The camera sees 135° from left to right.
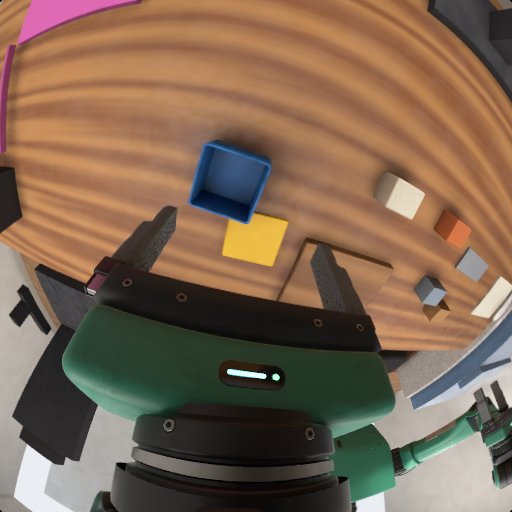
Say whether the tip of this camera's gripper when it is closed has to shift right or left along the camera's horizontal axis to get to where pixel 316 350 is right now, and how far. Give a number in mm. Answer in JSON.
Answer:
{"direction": "right", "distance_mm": 27}

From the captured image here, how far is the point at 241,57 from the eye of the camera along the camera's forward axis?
0.166 meters

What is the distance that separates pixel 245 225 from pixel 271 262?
0.068 m

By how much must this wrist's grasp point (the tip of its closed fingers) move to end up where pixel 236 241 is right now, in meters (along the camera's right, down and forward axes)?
(-0.020, -0.004, 0.127)

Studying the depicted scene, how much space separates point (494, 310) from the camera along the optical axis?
0.380m

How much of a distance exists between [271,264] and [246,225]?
0.070 metres

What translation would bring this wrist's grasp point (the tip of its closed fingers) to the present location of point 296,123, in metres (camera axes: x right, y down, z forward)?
(0.052, -0.132, 0.045)

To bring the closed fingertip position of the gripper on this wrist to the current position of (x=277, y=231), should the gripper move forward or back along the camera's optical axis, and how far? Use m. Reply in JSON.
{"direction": "forward", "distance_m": 0.116}

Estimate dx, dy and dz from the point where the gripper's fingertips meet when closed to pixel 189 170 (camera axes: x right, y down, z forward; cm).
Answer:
(-7.6, -9.0, 8.1)

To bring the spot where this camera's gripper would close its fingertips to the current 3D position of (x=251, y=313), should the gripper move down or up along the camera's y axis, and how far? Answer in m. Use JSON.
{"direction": "down", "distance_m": 0.036}

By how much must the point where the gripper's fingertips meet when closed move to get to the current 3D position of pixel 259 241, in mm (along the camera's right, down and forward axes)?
(11, -4, 126)

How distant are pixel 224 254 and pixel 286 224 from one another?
0.317 feet

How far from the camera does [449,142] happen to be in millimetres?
188

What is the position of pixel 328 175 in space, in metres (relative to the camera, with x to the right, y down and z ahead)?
(0.088, -0.098, 0.241)

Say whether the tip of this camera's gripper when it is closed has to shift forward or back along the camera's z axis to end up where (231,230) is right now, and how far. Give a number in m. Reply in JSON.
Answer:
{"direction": "forward", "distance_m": 0.118}

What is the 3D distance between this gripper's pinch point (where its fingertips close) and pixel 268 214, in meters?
0.120

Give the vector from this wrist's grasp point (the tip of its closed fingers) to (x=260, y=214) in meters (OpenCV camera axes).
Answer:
(0.012, -0.036, 0.105)

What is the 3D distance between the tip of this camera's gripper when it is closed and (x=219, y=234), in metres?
0.139

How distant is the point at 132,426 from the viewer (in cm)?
265.6

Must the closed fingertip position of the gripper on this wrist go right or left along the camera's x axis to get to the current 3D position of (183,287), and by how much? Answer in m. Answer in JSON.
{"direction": "left", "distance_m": 0.019}
